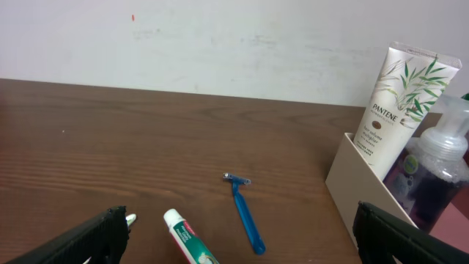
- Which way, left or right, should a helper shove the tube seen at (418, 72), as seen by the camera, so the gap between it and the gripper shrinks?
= left
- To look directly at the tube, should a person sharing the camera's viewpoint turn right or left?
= right
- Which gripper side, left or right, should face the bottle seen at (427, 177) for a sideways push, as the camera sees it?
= right
